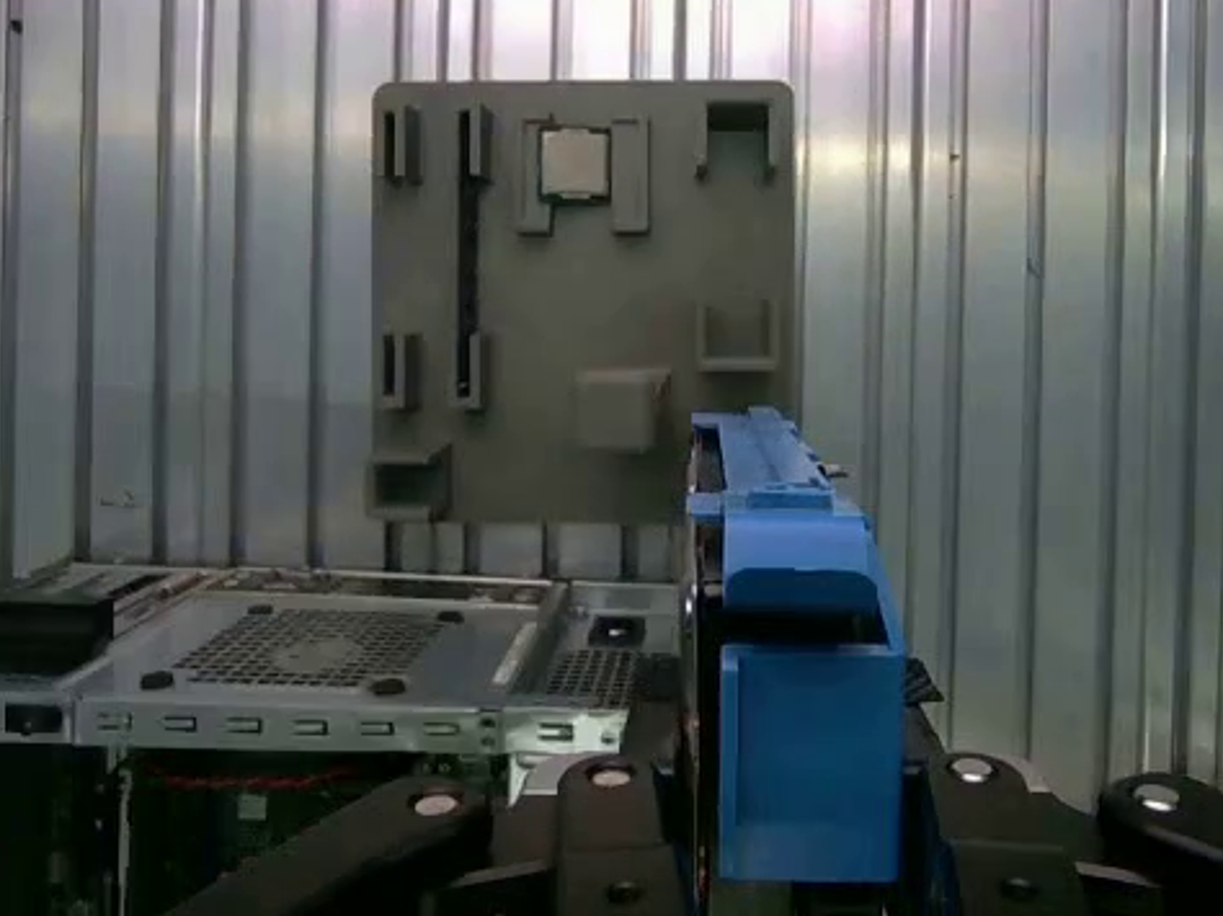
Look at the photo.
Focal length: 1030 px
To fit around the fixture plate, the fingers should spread 209 millimetres.
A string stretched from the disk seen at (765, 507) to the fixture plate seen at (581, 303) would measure 382 millimetres.
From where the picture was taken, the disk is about 130 millimetres away.
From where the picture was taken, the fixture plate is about 505 millimetres away.
